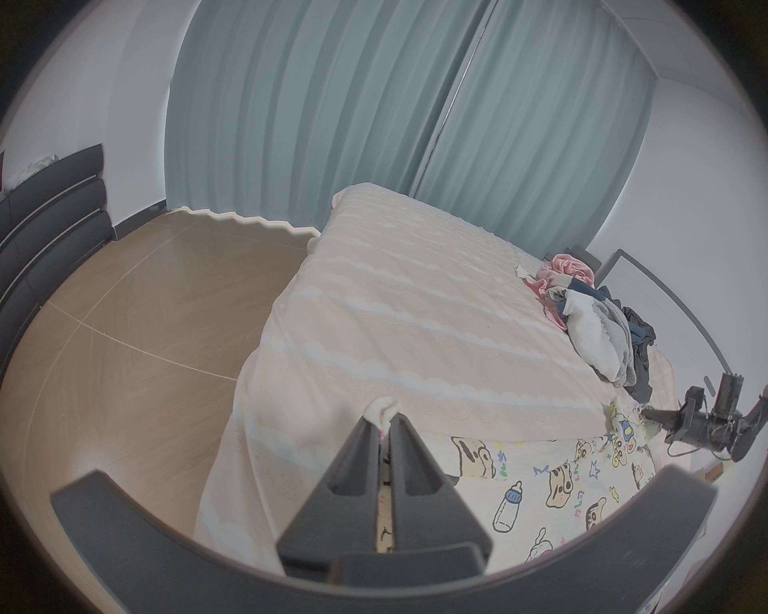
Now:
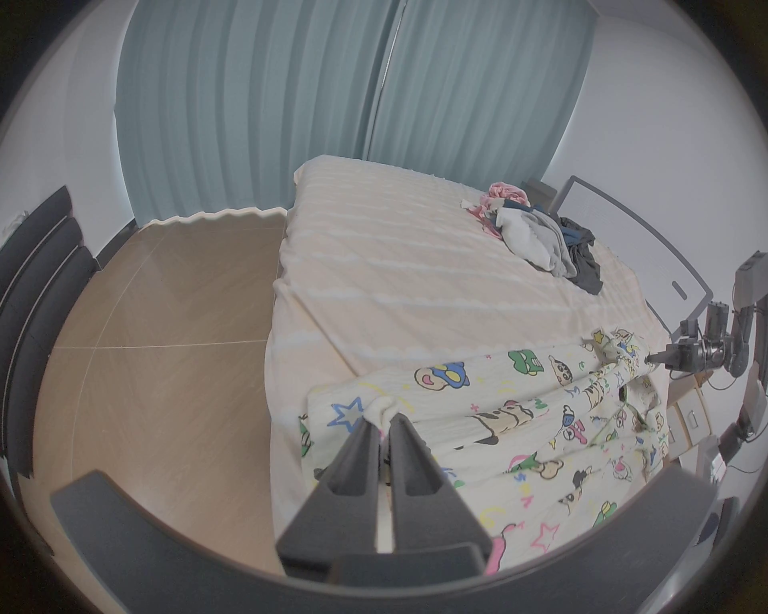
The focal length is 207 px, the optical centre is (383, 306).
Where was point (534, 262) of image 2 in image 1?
[600, 370]
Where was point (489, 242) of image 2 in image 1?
[554, 338]
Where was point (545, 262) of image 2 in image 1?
[612, 372]
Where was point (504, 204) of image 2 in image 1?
[570, 284]
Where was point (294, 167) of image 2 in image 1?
[336, 189]
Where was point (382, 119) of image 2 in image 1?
[438, 157]
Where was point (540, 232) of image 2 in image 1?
[612, 331]
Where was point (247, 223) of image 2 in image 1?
[275, 236]
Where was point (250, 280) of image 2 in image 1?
[257, 303]
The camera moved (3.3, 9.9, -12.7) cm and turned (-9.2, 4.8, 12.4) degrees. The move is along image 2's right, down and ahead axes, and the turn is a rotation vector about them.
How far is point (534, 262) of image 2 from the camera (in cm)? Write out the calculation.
In image 1: (600, 370)
Lens distortion: too large to triangulate
Depth ≈ 45.0 cm
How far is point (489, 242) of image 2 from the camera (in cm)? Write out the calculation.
In image 1: (554, 338)
Lens distortion: too large to triangulate
Depth ≈ 47.3 cm
